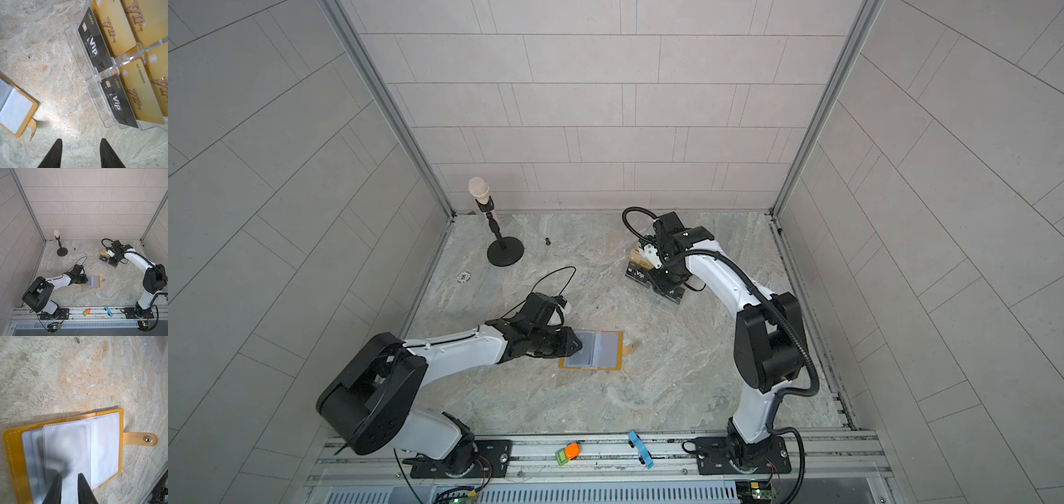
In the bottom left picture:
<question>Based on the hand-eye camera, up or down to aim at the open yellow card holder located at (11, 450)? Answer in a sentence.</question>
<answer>Shift up.</answer>
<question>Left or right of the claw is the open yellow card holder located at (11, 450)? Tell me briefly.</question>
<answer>Left!</answer>
